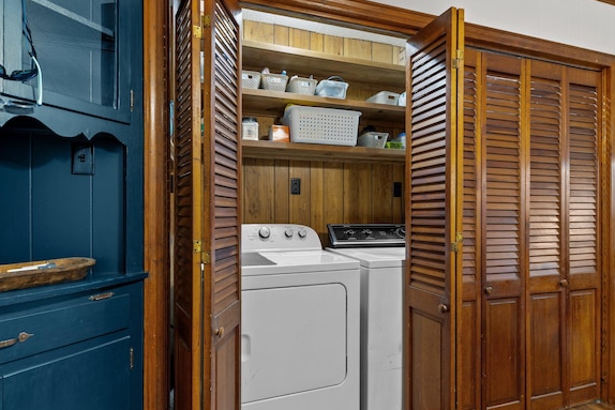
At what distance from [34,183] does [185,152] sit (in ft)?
1.79

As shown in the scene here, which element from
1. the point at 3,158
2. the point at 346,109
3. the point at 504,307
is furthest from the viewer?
the point at 346,109

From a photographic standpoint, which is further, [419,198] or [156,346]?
[419,198]

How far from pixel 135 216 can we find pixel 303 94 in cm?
118

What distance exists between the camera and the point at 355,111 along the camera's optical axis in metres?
2.21

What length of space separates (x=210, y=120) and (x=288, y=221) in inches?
54.0

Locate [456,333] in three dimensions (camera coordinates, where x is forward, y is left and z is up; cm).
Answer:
(149, -62, -53)

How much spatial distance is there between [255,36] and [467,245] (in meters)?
1.79

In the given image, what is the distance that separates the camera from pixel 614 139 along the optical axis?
2.17 metres

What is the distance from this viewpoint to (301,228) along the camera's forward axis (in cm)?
229

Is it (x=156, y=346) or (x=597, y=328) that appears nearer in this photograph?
(x=156, y=346)

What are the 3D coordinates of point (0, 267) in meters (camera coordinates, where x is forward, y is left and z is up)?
(1.17, 0.96, -0.20)

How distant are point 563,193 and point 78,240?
2.41m

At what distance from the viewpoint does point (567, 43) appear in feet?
6.95

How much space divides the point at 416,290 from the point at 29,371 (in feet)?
4.86

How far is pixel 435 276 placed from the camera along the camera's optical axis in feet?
5.21

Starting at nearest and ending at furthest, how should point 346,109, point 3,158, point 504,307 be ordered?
point 3,158, point 504,307, point 346,109

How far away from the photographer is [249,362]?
1562 mm

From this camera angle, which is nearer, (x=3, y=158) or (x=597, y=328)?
(x=3, y=158)

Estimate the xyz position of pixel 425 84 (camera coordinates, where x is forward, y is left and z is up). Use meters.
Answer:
(1.68, -0.55, 0.56)

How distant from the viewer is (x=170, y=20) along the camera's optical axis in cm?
148

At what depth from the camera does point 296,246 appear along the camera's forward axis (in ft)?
7.37

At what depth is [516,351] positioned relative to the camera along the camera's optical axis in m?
1.95
